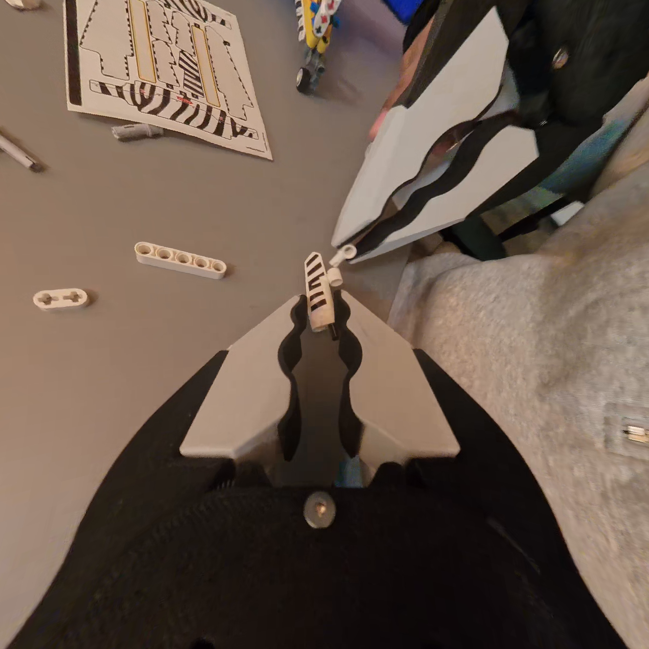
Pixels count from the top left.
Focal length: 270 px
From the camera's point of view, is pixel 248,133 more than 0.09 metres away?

yes

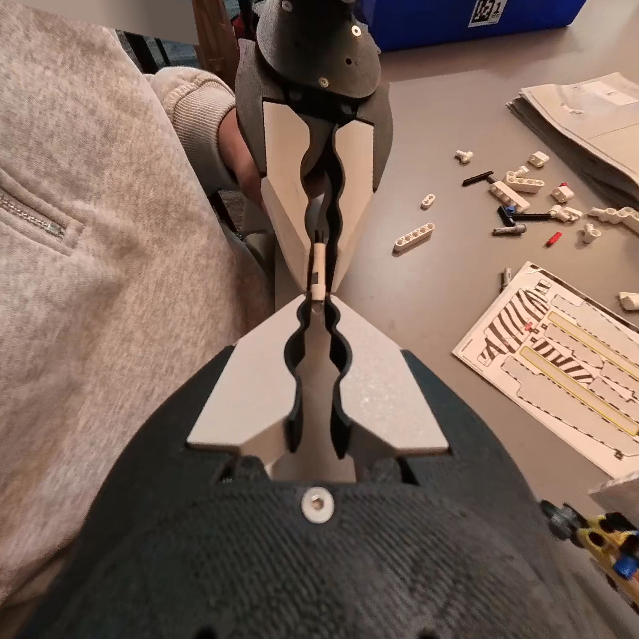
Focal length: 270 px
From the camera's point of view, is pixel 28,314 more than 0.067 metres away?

yes

